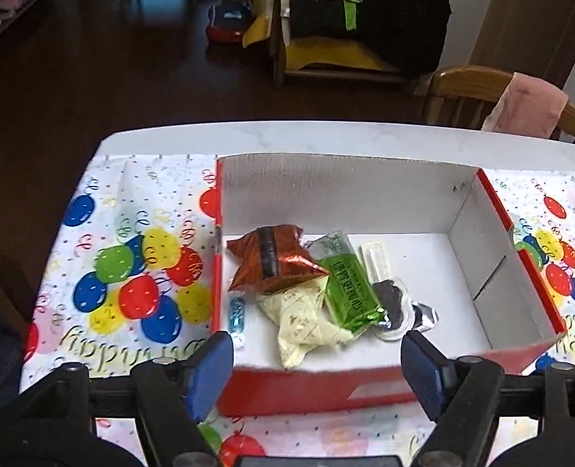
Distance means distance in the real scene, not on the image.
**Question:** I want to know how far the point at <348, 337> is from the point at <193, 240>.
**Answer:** approx 0.20m

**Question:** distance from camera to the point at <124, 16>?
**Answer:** The depth is 2.79m.

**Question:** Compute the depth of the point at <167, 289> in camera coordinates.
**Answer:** I'd say 0.40m.

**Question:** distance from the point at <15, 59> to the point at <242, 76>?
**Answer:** About 1.70m.

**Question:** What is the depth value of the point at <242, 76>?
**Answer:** Depth: 2.18m.

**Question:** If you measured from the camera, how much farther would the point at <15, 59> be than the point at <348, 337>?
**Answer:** It's 1.93m deeper.

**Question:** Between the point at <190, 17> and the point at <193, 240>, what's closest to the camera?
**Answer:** Looks like the point at <193, 240>.

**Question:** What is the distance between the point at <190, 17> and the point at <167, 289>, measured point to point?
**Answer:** approx 3.01m

